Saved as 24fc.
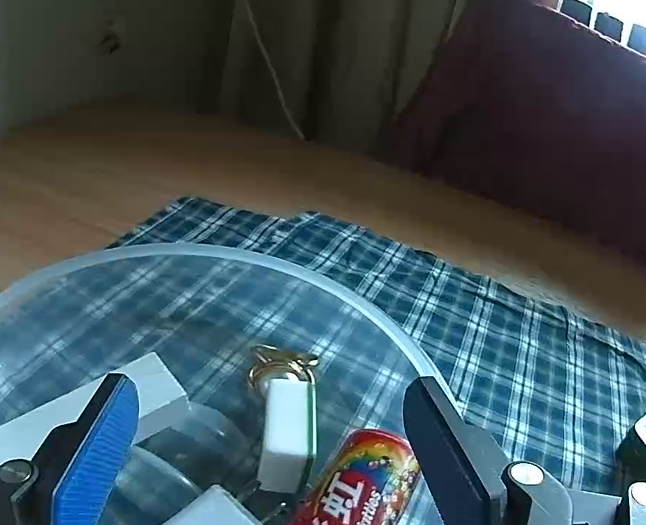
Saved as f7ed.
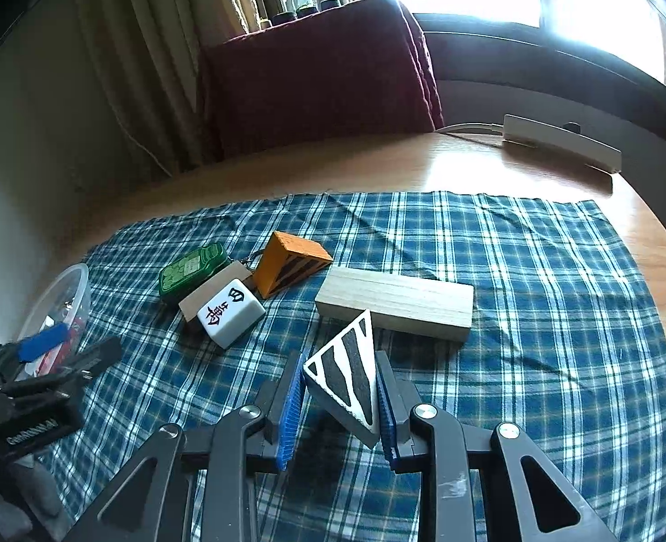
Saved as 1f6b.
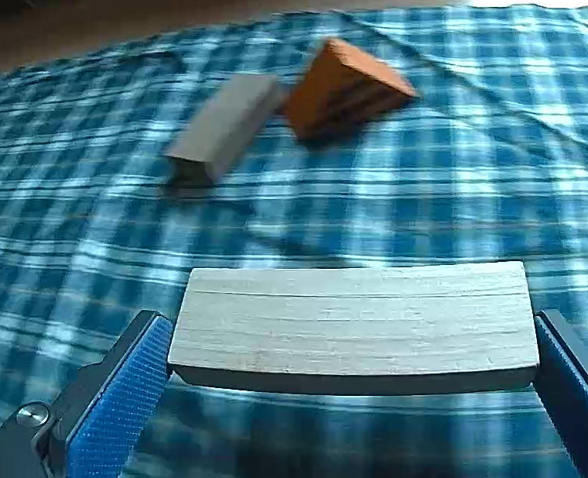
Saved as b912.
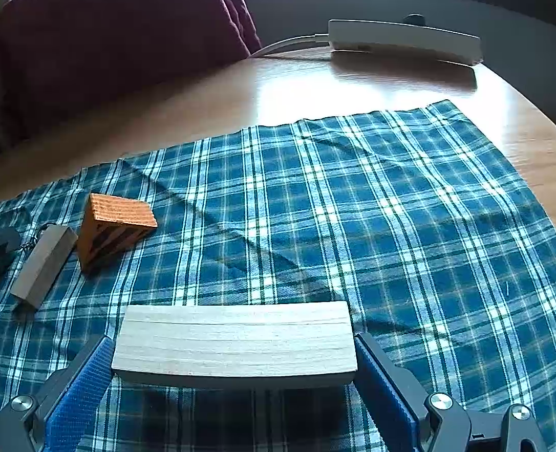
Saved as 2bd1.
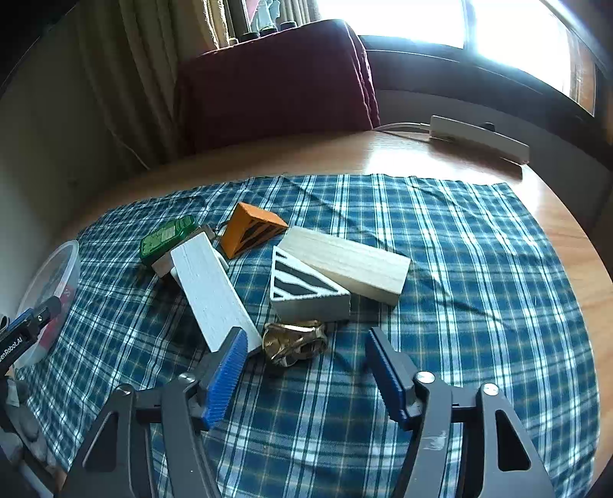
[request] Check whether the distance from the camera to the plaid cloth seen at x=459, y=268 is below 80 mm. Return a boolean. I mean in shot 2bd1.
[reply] False
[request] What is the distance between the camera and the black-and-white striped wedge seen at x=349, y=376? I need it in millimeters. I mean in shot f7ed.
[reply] 99
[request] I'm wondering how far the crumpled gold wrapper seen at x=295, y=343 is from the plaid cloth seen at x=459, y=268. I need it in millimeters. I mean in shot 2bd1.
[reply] 128
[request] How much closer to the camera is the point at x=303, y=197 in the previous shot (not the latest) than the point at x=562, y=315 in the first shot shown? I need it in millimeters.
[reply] 115
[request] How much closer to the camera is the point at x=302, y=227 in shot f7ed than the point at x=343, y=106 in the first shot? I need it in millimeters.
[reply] 412
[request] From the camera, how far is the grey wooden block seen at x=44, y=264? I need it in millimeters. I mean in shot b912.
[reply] 158
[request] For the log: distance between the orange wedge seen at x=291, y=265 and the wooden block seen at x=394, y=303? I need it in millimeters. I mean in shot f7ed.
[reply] 77
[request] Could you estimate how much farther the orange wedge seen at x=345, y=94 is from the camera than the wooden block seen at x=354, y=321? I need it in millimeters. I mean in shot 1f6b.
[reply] 85
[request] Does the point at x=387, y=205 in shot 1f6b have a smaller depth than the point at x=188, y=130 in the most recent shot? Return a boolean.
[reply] True
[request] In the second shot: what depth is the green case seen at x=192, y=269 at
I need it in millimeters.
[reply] 204
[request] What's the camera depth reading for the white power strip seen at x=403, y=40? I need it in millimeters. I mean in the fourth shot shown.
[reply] 299
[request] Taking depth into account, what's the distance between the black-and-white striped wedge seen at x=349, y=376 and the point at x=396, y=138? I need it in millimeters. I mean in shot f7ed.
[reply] 361
